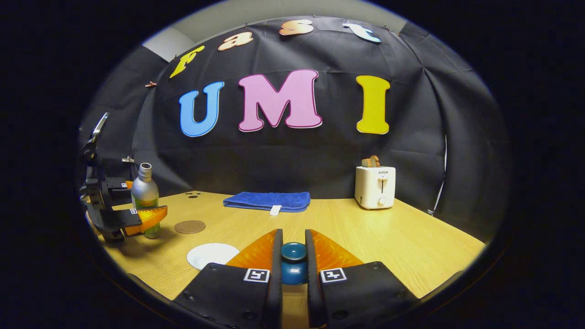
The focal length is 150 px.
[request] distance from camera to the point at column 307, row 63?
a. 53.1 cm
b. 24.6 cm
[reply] a
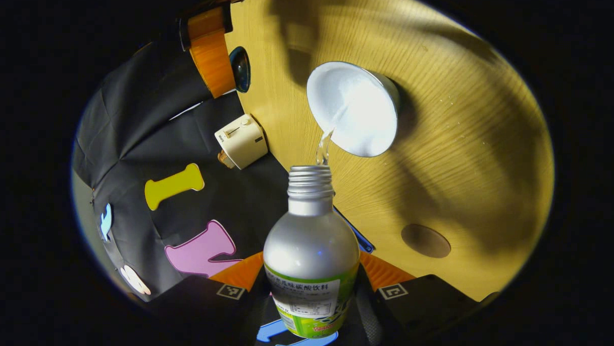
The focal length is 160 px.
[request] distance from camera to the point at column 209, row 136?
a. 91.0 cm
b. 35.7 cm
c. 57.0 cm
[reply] c
